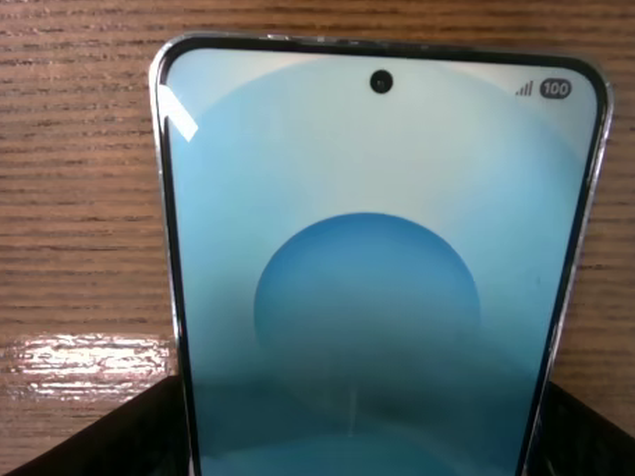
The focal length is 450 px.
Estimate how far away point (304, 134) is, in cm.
7.0
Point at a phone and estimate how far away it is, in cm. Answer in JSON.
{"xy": [382, 164], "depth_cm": 7.2}
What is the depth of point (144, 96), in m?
0.08
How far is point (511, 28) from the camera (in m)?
0.08
